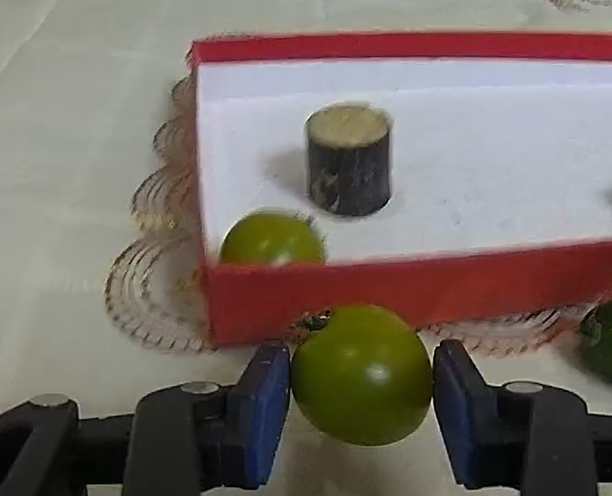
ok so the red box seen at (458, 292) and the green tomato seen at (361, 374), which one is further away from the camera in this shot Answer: red box
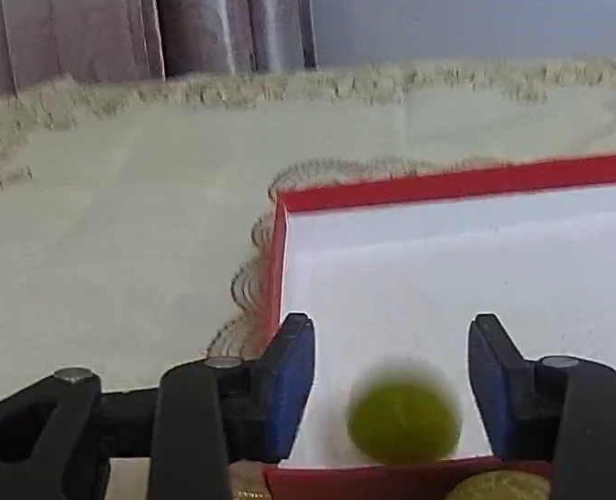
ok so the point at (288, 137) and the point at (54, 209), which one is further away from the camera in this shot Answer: point at (288, 137)
